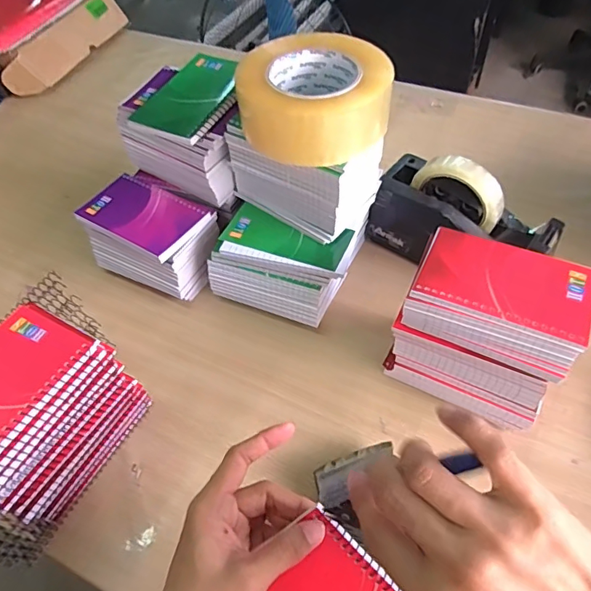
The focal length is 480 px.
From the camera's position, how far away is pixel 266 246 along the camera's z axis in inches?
19.43

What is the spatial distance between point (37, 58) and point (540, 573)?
1.053m

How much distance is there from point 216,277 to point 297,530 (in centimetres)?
29.6

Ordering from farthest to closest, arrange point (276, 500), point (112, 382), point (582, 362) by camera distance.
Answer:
point (582, 362) > point (112, 382) > point (276, 500)

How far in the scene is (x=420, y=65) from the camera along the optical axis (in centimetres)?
209.1

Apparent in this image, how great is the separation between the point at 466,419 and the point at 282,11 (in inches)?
44.29

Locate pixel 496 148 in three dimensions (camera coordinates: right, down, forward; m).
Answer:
(0.316, -0.231, 0.753)

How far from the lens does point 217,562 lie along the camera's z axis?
0.279 m

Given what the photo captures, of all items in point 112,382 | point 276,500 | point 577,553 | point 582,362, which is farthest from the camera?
point 582,362

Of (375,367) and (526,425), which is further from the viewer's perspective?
(375,367)

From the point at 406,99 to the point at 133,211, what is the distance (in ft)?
1.709

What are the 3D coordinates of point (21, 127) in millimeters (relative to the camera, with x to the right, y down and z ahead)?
(-480, -294, 840)

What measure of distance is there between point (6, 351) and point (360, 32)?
7.138 feet

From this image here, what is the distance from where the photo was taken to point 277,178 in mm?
470

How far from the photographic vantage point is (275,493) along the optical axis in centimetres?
32.2

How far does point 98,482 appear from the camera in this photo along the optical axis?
443 millimetres

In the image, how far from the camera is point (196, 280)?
1.834 ft

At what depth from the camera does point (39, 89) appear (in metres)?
0.904

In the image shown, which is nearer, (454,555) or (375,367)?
(454,555)

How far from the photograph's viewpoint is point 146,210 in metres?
0.532

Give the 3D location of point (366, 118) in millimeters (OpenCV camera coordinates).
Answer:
(59, -147, 397)

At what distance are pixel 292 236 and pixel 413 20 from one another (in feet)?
6.193

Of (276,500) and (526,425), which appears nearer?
(276,500)
